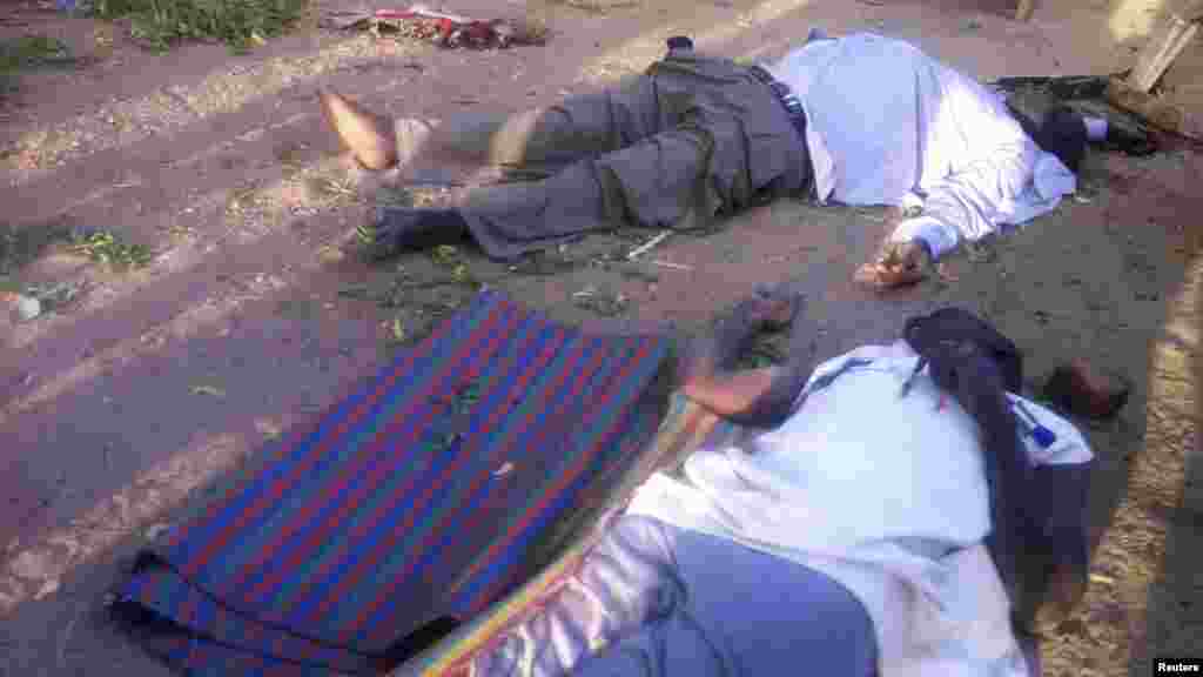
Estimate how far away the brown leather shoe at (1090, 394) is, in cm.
289.3
